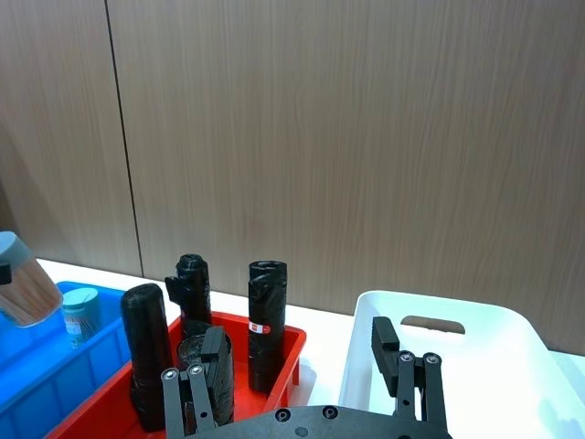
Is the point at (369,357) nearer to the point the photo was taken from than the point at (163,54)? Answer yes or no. Yes.
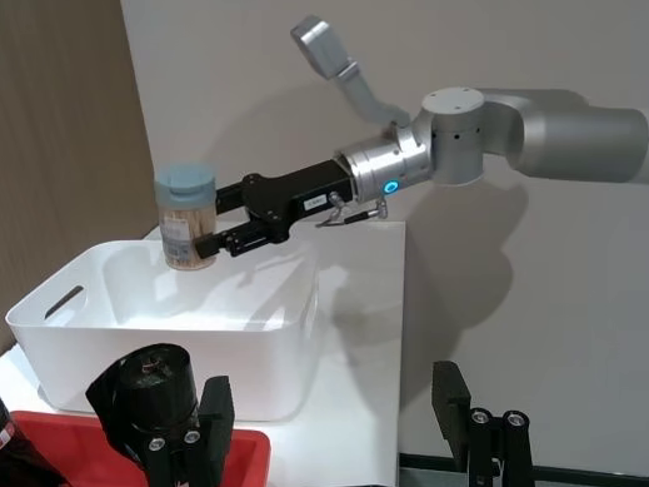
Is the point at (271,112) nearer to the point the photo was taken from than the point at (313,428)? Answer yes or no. No.
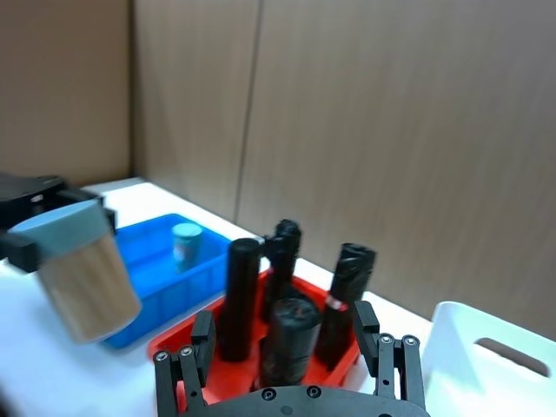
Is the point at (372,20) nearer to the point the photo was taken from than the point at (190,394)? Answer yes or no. No.
